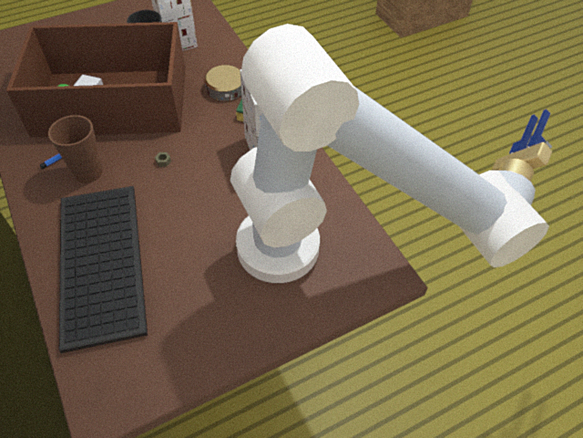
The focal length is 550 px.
- Which of these two is further from the camera: the cup at <78, 152>, the point at <385, 94>?
- The point at <385, 94>
- Please give distance of the cup at <78, 152> from the can at <223, 83>.
- 13.6 inches
- Tell me the distance from the viewpoint to the keyboard at <100, 270>.
- 35.8 inches
- How far into the scene is the point at <576, 45>, counting from the camera?
- 102.2 inches
- How far off is the can at <223, 83> from whoever took this picture?
- 45.8 inches
